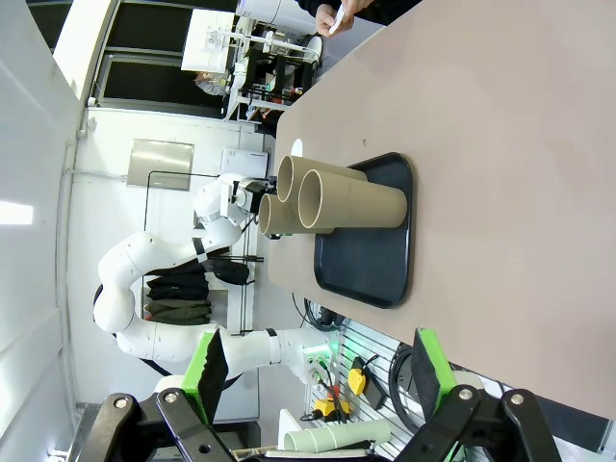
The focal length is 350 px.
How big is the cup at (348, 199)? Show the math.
True span: about 17.1 cm
Endpoints: (298, 199), (405, 199)
Span in pixels = 405 - 298 = 107 px
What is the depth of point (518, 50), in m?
0.334
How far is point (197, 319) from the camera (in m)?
3.975
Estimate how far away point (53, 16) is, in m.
2.729
